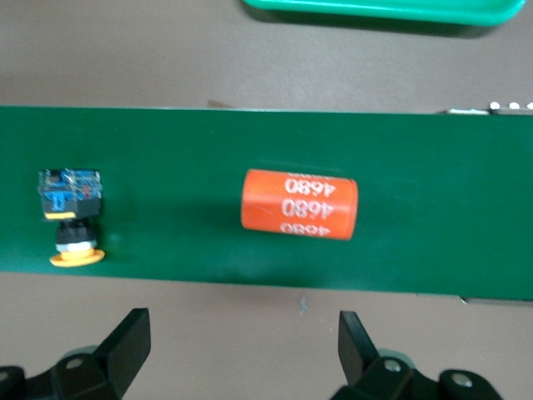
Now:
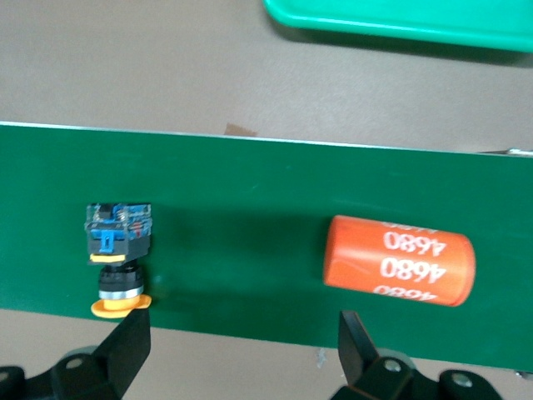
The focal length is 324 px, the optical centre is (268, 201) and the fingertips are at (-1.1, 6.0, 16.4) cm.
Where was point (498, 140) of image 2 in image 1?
[447, 102]
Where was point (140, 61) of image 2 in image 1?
[125, 45]
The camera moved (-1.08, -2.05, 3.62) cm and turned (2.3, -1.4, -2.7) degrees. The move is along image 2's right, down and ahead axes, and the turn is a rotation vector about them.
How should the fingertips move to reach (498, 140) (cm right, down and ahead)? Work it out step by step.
In image 1: (447, 102)
Lens distortion: small
Without the rotation = (447, 102) rotated by (-2.3, 1.4, 2.7) degrees = (460, 123)
Shift in x = 460 - 498 = -38 px
Pixels from centre = 460 - 268 = 192 px
Depth = (focal length · move right - pixels from centre · move ahead) / shift = (324 · (-1.08) - 192 · 3.62) / (-38) = (-349.92 - 695.04) / (-38) = -1044.96 / (-38) = 27.5 cm
Right of the camera ≈ 19.8 cm
Down from the camera ≈ -5.2 cm
From the fingertips = (right, down, depth) - fingertips = (19.8, -5.2, 27.5) - (-1.1, 6.0, 16.4) = (20.9, -11.2, 11.1) cm
Would the fingertips close on that exact spot? no
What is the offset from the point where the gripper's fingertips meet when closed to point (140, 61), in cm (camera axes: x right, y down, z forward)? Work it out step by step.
In image 1: (125, 45)
Lens distortion: small
Without the rotation = (125, 45) rotated by (-2.3, 1.4, 2.7) degrees = (144, 56)
Shift in y = 56 - 61 = -5 px, too small to triangulate
Estimated depth ≈ 29.5 cm
Right of the camera ≈ -11.8 cm
Down from the camera ≈ -12.9 cm
From the fingertips = (right, down, depth) - fingertips = (-11.8, -12.9, 29.5) - (-1.1, 6.0, 16.4) = (-10.7, -18.9, 13.1) cm
Would the fingertips close on that exact spot? no
